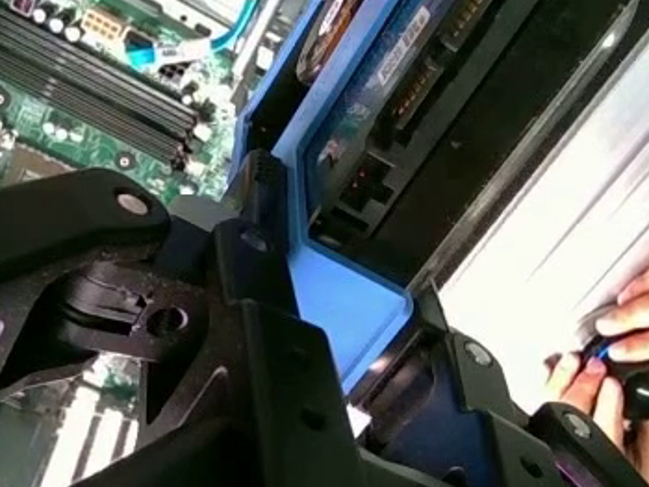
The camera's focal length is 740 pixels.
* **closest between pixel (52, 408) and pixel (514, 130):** pixel (514, 130)
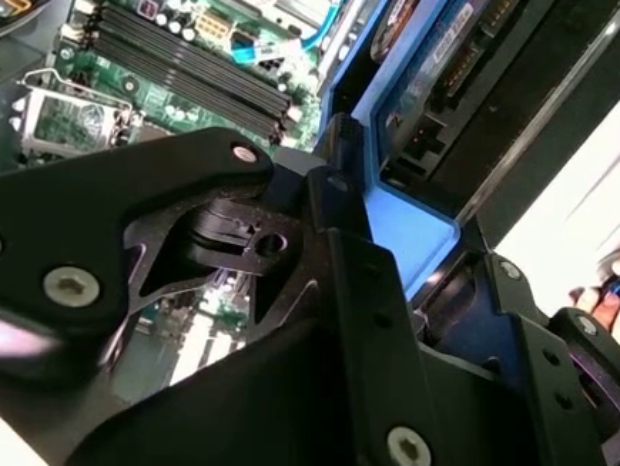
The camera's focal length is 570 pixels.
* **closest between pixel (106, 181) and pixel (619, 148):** pixel (106, 181)
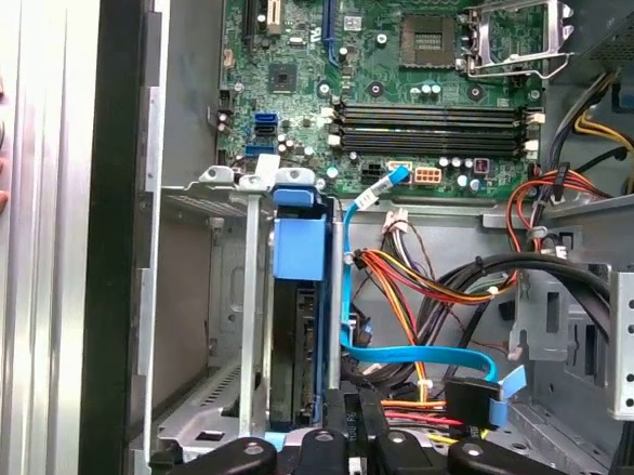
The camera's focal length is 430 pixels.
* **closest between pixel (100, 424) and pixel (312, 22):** pixel (100, 424)
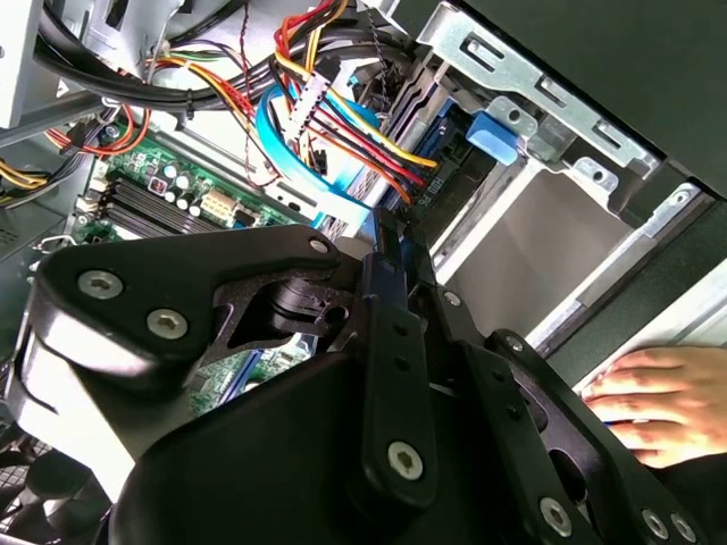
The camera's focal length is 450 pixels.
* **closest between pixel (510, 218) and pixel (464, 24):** pixel (464, 24)
